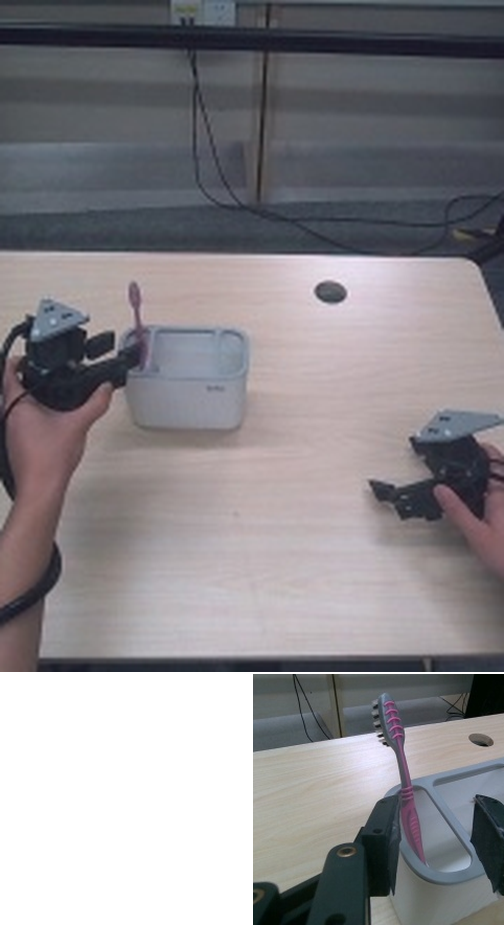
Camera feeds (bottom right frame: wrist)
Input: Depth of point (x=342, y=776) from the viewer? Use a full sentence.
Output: In this image, the depth of point (x=342, y=776) is roughly 33.6 cm.
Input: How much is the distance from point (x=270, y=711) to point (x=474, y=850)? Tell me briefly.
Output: The straight-line distance between point (x=270, y=711) and point (x=474, y=850) is 141.6 cm.
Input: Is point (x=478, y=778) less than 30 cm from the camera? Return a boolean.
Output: true
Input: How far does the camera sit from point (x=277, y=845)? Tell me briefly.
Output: The camera's distance to point (x=277, y=845) comes out to 25.8 cm.
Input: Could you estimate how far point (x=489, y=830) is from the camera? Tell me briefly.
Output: Along the camera's viewing axis, point (x=489, y=830) is 7.8 cm out.
